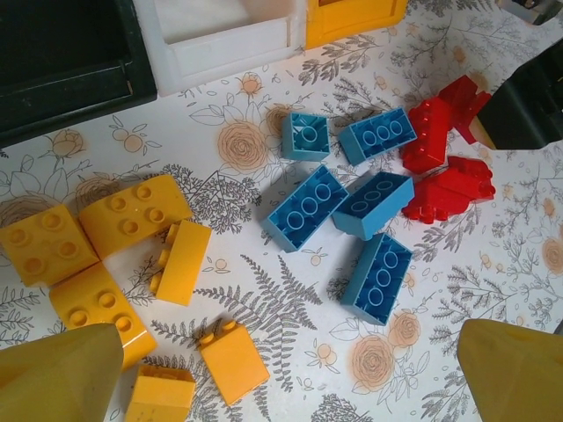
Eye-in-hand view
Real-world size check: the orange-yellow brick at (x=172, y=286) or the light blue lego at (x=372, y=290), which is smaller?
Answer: the orange-yellow brick
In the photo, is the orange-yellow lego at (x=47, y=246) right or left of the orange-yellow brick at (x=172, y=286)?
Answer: left
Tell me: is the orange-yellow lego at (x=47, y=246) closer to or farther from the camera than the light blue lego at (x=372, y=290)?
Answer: closer
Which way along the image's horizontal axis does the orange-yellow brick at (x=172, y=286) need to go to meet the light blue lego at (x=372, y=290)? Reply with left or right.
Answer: right
